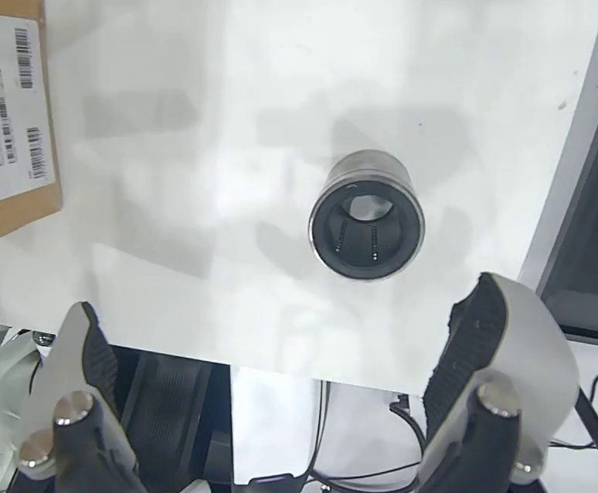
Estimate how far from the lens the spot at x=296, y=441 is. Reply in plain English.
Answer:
65.5 cm.
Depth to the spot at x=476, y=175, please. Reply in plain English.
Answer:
I'd say 21.0 cm.
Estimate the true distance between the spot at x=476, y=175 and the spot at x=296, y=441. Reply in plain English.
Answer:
Estimated: 61.2 cm.
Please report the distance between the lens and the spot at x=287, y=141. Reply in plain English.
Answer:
Close to 22.6 cm.
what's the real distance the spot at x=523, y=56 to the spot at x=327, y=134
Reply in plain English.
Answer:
10.5 cm or so.
